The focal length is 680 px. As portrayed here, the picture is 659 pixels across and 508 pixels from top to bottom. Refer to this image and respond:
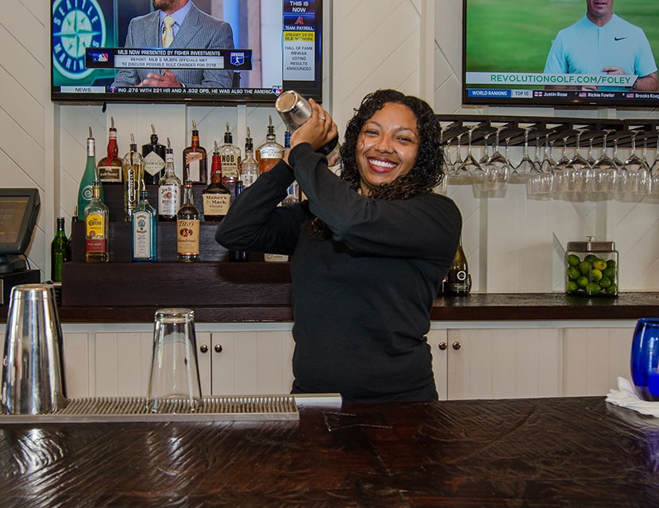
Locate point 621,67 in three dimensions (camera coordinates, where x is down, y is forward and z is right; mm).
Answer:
(-834, 3018, 1302)

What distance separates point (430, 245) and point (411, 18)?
6.55 feet

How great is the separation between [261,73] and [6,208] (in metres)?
1.17

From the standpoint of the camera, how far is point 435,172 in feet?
5.27

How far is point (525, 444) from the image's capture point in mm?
941

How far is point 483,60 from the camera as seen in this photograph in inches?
116

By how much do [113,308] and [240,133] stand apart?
3.37 ft

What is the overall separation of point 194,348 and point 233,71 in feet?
6.81

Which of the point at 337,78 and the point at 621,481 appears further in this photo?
the point at 337,78

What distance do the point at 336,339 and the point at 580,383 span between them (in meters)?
1.49

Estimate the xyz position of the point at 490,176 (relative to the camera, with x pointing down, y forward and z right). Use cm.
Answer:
(-30, 261, 62)

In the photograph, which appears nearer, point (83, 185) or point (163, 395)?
point (163, 395)

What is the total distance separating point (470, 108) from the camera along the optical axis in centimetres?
312

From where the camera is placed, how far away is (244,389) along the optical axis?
2.43 meters

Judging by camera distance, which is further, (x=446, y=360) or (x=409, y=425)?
(x=446, y=360)

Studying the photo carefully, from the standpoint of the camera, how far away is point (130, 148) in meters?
2.84

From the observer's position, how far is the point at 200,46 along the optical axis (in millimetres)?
2871

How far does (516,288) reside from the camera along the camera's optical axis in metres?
3.10

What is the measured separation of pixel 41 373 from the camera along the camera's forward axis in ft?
3.37

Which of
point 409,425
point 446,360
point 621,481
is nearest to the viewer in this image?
point 621,481

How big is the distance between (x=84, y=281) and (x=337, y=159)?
4.29ft

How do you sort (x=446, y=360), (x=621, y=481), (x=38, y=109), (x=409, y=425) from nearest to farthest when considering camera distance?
1. (x=621, y=481)
2. (x=409, y=425)
3. (x=446, y=360)
4. (x=38, y=109)

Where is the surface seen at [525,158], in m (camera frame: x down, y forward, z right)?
(-0.37, 2.63, 0.76)
